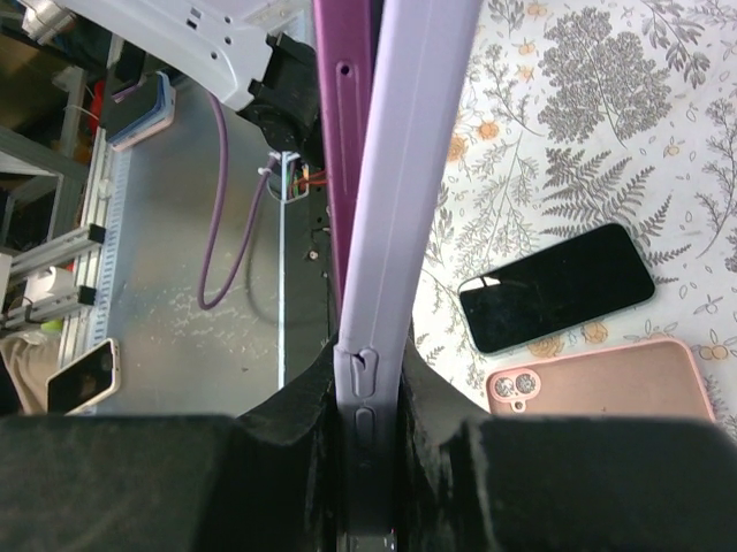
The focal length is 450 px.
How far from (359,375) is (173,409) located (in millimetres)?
551

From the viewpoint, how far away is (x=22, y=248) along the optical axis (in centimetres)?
216.6

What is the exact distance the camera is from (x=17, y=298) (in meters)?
0.82

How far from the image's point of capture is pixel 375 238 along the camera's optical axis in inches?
3.02

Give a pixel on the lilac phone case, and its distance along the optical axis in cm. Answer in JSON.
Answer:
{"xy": [405, 173], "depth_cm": 7.3}

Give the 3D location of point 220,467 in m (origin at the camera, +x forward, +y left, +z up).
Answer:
(0.034, 0.011, -0.014)

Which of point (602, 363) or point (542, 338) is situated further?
point (542, 338)

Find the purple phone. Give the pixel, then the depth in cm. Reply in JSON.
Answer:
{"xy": [346, 104], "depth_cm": 10.0}

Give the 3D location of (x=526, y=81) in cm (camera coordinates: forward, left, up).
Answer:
(44.3, -15.2, 19.8)

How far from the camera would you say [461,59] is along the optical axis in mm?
67

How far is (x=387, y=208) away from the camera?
7.5cm

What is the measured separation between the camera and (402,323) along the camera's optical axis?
83 millimetres

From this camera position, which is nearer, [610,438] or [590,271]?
[610,438]

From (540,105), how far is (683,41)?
120 millimetres

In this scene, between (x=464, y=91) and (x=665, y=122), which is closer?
(x=665, y=122)

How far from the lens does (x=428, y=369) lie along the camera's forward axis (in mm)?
103

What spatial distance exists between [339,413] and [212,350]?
0.51 m

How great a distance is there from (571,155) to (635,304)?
0.476 feet

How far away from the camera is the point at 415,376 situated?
98 mm
